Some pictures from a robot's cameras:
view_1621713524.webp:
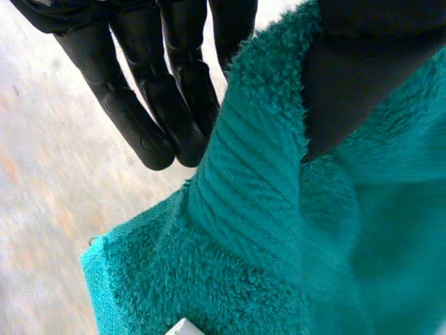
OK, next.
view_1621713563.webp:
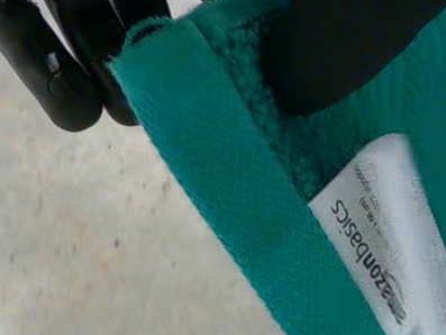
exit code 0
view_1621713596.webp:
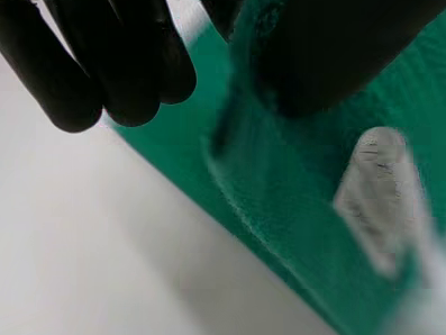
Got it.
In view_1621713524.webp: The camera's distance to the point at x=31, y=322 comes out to twenty inches.
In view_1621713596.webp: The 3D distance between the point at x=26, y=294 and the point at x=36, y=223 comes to three inches.
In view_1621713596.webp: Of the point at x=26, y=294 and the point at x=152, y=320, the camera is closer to the point at x=152, y=320.
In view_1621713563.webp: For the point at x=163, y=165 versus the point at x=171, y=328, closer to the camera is the point at x=171, y=328.
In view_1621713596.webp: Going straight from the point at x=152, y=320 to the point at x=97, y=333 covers two inches.
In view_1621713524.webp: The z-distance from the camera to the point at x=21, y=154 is twenty-three inches.
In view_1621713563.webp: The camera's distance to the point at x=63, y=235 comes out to twenty-six inches.
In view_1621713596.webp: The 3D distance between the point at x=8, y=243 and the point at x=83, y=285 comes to four inches.
